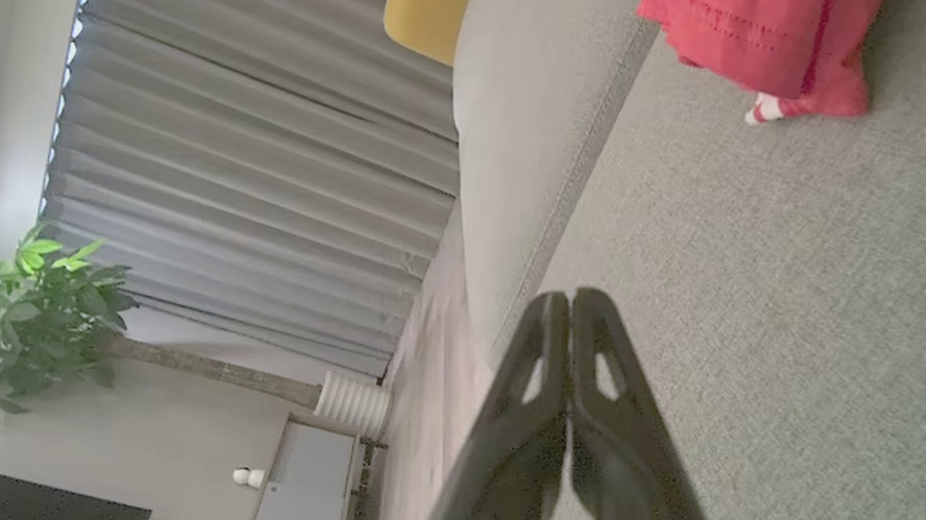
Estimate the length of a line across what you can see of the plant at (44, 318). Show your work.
Actual size ≈ 78.0 cm
Endpoints: (17, 413), (65, 248)
Apparent size = √((65 - 17)² + (413 - 248)²) = 172 px
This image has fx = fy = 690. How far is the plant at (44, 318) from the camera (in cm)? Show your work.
Depth = focal length × actual size / apparent size = 690 × 78.0 / 172 = 312.9 cm
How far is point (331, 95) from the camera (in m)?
3.776
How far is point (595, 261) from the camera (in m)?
0.371
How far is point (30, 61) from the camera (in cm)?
343.9
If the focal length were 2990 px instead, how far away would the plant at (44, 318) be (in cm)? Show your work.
Depth = focal length × actual size / apparent size = 2990 × 78.0 / 172 = 1355.9 cm
